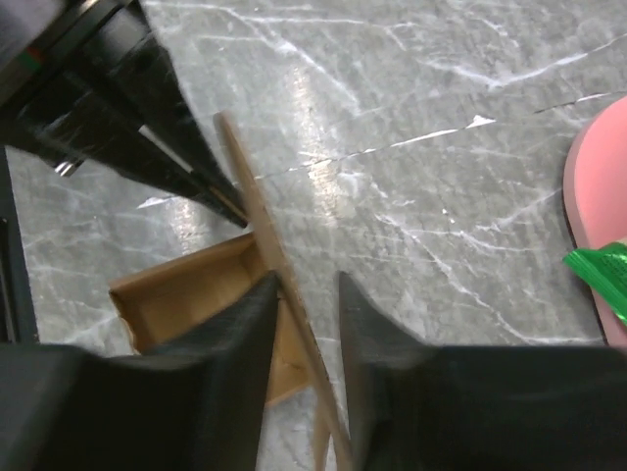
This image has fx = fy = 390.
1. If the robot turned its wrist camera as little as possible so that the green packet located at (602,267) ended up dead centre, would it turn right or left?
right
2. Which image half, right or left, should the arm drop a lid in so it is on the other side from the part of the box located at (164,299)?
right
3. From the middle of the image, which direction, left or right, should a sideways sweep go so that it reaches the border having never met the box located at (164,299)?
right
